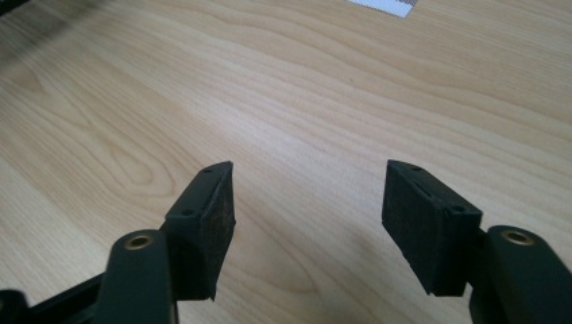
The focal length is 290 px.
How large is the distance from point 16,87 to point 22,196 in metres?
0.083

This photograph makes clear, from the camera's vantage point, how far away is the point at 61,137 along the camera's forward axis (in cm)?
15.7

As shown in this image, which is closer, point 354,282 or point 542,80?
point 354,282

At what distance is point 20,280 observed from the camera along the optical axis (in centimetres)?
12.1

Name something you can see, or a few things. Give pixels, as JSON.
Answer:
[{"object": "placemat", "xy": [383, 7]}]

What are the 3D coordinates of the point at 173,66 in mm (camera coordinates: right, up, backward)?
(-69, 58, -179)

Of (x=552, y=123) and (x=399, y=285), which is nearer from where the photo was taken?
(x=399, y=285)

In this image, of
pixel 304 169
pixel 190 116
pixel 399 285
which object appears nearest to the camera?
pixel 399 285

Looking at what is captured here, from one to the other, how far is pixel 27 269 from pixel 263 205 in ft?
0.337

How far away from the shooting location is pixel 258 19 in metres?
0.196

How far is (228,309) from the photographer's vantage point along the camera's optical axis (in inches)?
4.35

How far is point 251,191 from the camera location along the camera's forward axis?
13.5 cm

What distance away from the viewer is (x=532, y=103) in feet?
0.487

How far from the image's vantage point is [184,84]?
0.171 metres

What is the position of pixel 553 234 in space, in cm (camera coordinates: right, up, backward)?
(10.7, -2.9, -11.7)

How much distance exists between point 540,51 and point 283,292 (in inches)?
7.52

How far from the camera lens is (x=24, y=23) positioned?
8.35 inches
